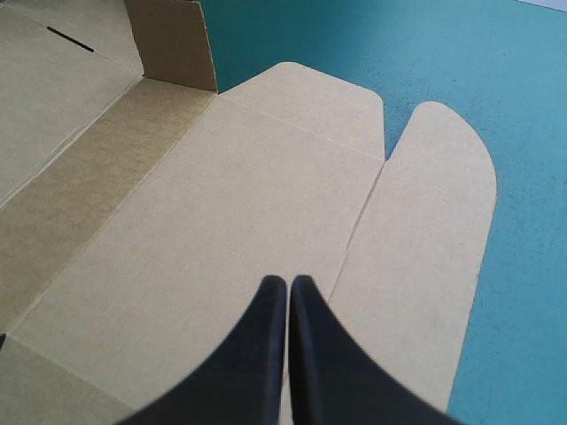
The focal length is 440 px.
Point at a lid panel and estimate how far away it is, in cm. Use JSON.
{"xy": [240, 230], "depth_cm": 35.1}
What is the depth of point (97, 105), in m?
0.434
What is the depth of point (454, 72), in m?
0.507
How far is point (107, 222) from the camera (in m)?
0.349
